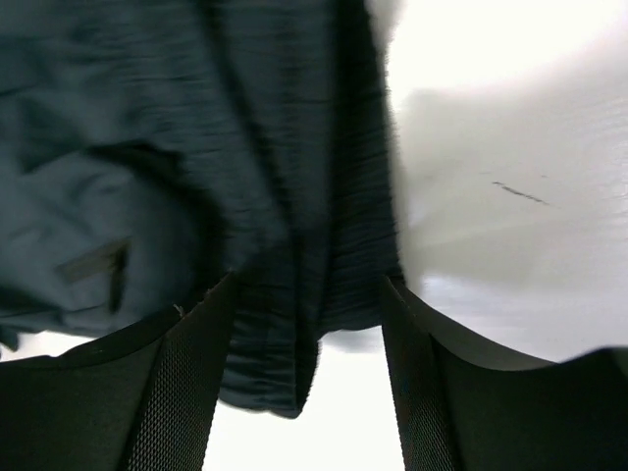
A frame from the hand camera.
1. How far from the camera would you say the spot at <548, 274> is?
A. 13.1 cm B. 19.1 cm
A
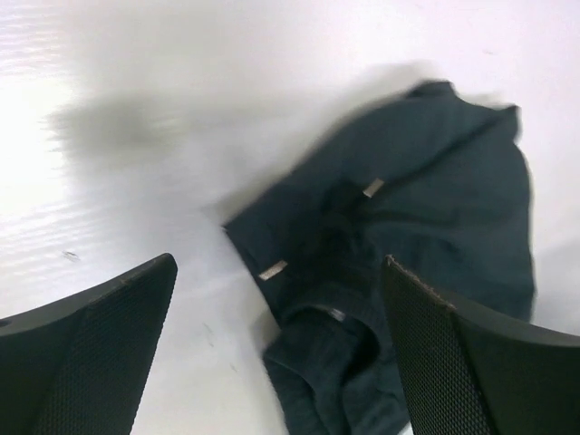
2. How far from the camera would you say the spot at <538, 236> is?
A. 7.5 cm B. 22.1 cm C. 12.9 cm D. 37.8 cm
D
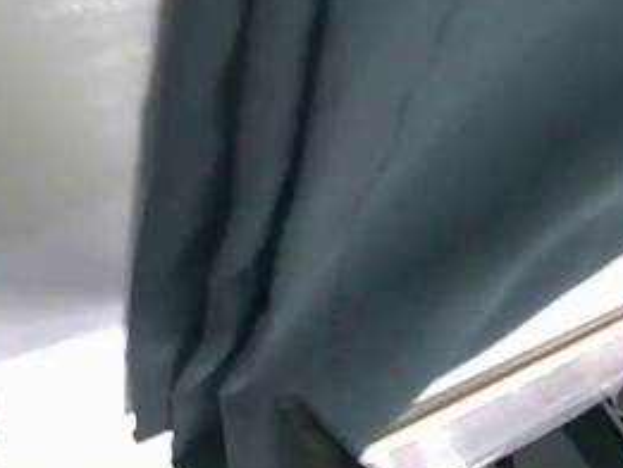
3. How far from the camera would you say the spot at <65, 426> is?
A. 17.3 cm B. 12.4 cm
A
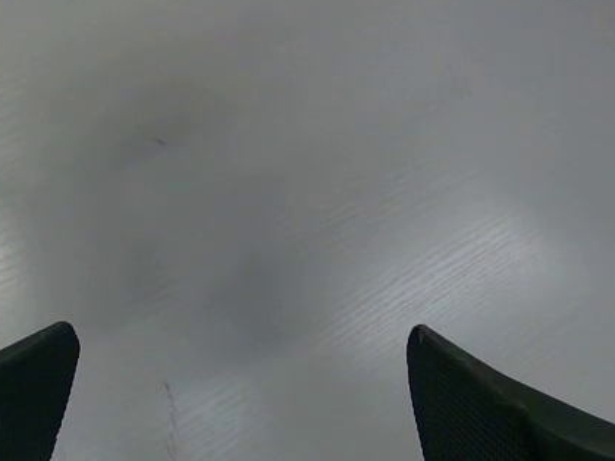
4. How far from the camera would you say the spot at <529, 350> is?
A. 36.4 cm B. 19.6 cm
A
